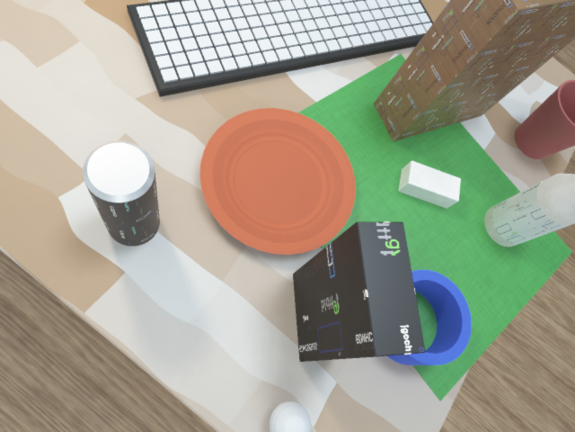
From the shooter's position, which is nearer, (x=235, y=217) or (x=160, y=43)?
(x=235, y=217)

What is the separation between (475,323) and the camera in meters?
0.51

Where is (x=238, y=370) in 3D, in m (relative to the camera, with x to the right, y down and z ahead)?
(-0.049, 0.156, 0.427)

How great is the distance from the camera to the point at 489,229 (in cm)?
55.5

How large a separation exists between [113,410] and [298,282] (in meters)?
0.93

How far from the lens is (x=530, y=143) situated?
1.978ft

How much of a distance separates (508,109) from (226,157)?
1.466 feet

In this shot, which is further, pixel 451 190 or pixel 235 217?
pixel 451 190

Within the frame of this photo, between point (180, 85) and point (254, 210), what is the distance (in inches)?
6.89

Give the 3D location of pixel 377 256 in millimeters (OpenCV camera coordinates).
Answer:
(64, 29, 301)

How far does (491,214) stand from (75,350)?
109.2cm

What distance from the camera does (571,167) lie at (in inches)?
72.39

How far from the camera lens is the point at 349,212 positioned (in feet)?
1.64

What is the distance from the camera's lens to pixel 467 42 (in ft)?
1.37

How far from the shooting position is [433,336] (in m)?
0.49

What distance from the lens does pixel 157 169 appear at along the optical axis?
47.7 centimetres

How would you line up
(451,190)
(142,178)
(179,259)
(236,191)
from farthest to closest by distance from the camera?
1. (451,190)
2. (236,191)
3. (179,259)
4. (142,178)

